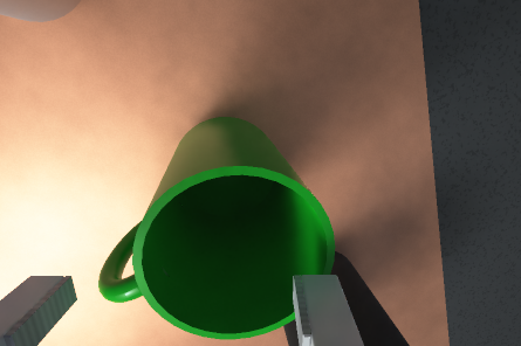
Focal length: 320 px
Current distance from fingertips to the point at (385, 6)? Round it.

It measures 20 cm.

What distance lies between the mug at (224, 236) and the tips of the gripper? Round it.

Around 8 cm to the mug at (224, 236).

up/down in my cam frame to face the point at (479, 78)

I'd say up.

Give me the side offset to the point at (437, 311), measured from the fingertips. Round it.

19 cm to the right.

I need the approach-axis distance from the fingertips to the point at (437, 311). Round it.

15 cm along the approach axis.

